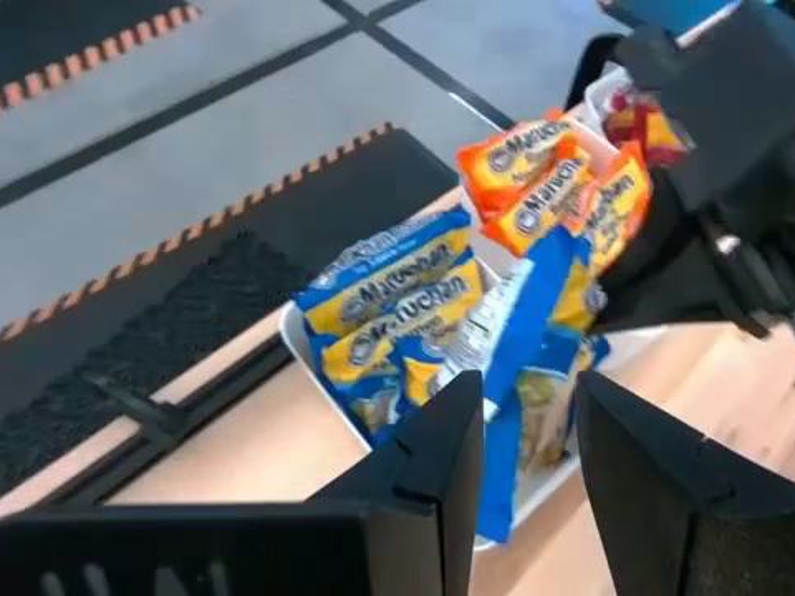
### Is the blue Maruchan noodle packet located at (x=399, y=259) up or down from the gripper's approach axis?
Down

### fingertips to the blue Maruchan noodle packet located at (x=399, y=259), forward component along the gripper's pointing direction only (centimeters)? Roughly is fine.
25cm

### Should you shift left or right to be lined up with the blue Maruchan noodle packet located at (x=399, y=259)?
Left

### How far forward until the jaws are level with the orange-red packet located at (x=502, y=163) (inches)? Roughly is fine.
13in

